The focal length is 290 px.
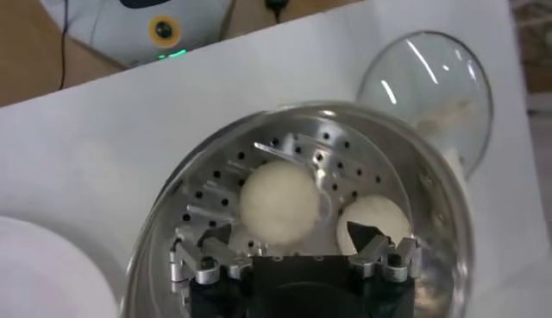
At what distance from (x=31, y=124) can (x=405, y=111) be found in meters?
0.543

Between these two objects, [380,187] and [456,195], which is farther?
[380,187]

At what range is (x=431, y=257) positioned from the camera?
29.4cm

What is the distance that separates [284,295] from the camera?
134mm

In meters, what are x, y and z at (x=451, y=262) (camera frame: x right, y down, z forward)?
(0.169, 0.095, 0.275)

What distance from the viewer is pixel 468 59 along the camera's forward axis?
517mm

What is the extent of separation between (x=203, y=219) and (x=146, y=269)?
0.062m

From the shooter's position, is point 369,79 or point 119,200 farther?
point 369,79

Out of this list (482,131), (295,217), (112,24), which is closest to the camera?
(295,217)

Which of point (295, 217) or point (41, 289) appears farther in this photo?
point (41, 289)

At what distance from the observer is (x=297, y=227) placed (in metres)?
0.244

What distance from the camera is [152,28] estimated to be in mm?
811

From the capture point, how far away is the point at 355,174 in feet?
0.995

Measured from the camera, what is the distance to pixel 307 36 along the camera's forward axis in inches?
17.03

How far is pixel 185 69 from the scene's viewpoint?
0.388 meters

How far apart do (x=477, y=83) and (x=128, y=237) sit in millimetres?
645

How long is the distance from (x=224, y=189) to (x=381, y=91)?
0.336 metres

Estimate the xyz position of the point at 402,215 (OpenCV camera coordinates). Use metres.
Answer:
(0.123, 0.051, 0.281)

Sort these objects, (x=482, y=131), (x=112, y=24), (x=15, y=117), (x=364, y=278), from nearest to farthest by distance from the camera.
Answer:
(x=364, y=278)
(x=15, y=117)
(x=482, y=131)
(x=112, y=24)

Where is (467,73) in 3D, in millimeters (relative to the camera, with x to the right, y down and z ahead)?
(348, -168, 518)

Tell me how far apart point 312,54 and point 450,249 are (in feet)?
1.051

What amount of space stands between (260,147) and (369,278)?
0.160 meters

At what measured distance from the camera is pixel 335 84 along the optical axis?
1.479ft
